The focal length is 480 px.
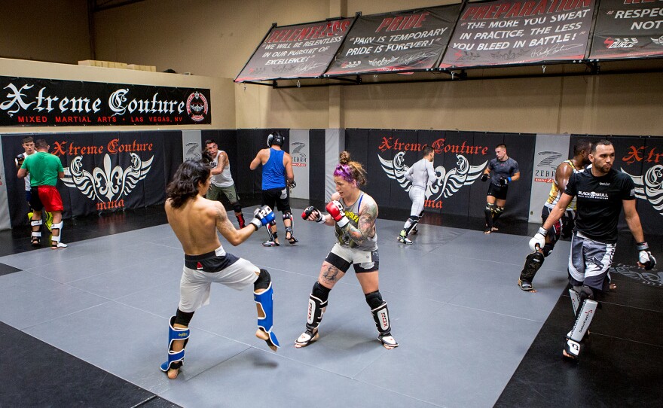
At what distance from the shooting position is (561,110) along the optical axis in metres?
11.2

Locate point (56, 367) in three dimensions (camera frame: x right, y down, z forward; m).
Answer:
(-2.60, 1.55, 4.51)

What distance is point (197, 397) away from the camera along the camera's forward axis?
4.05 meters

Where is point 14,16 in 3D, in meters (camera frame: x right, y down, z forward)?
(-11.88, -7.02, 17.94)

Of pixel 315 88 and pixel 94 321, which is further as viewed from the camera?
pixel 315 88

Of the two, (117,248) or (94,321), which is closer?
(94,321)

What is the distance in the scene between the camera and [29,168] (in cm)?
862

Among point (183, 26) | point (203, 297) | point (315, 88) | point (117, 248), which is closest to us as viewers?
point (203, 297)

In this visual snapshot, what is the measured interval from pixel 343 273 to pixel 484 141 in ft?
26.9

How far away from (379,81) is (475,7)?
123 inches

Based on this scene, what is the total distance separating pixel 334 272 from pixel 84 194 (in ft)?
30.6

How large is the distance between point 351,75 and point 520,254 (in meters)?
6.52

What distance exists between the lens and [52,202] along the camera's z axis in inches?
345

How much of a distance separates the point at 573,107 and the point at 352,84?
589 centimetres

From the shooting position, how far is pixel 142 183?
13125 millimetres

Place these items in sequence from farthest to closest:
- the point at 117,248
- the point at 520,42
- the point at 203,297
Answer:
the point at 520,42 → the point at 117,248 → the point at 203,297

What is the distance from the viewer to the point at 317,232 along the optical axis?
10102mm

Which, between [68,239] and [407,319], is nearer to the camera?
[407,319]

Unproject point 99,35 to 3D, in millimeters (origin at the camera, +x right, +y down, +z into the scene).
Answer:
(-9930, -7226, 20438)

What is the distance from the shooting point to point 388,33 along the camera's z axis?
12500 mm

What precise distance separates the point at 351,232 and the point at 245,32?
13.3 metres

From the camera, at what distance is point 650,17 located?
948 centimetres

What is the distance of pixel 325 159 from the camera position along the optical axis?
14258 mm
